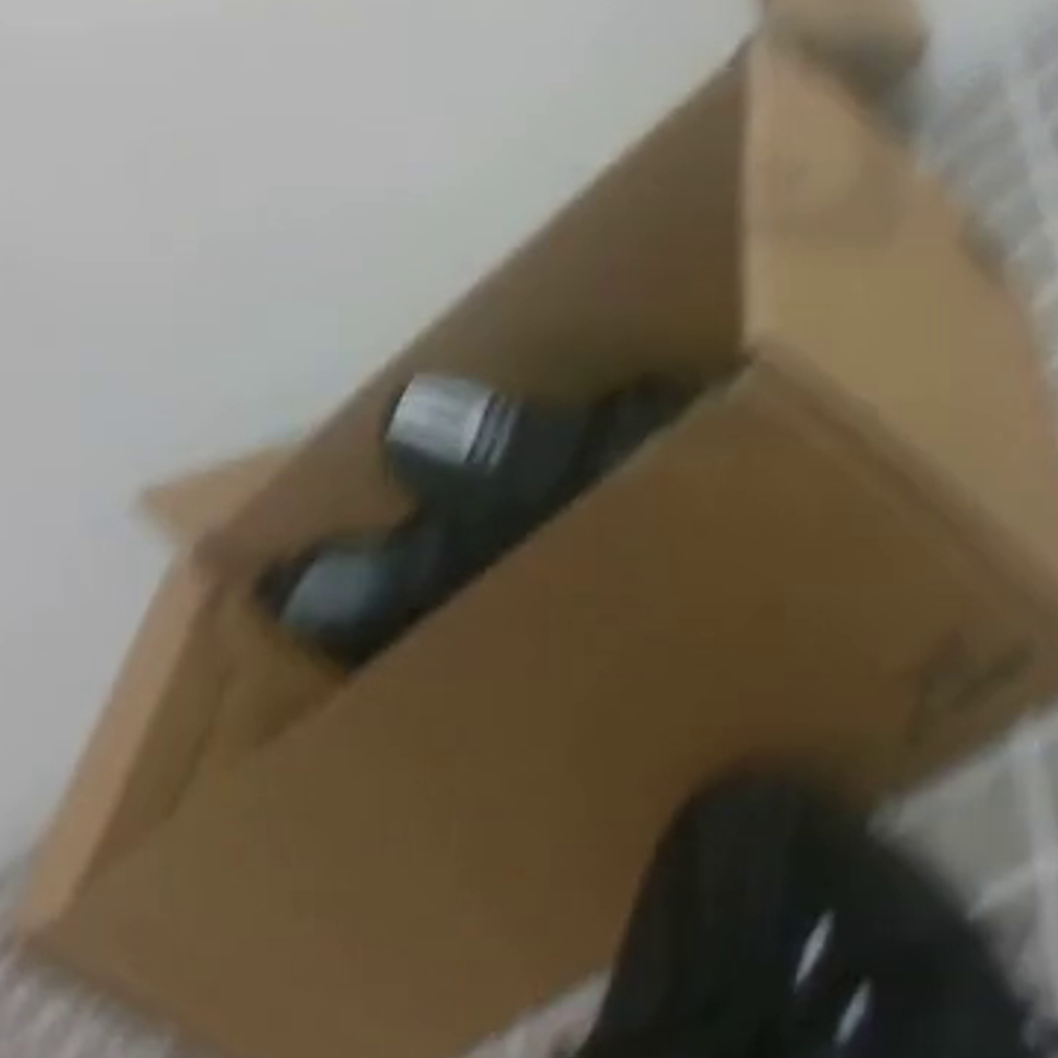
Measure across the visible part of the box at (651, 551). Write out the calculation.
Actual size: about 35.8 cm
Endpoints: (164, 1025), (980, 233)
Size in the image = sqrt((980 - 164)^2 + (1025 - 233)^2) = 1137 px
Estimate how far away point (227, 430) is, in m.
0.88
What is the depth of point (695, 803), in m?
0.46
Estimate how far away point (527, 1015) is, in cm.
53.0
